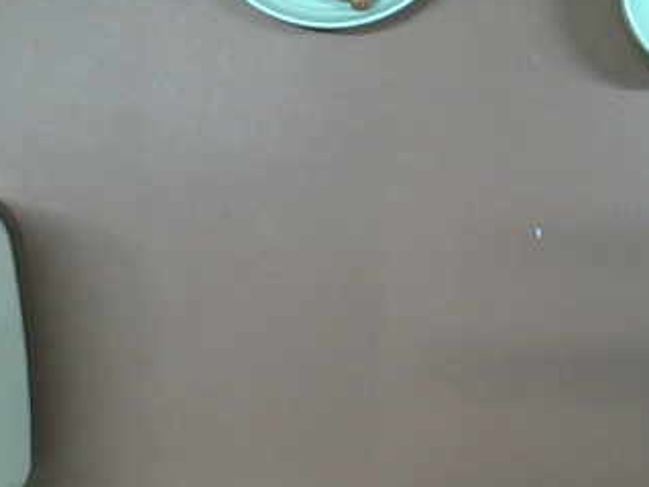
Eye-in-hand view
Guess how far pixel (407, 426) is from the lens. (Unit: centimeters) 60.1 cm.
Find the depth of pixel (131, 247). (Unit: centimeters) 60.2 cm.
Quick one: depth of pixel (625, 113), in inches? 22.0 in.
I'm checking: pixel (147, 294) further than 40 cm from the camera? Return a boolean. True
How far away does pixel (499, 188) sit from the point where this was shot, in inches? 22.6 in.
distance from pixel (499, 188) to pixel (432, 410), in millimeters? 176 mm.
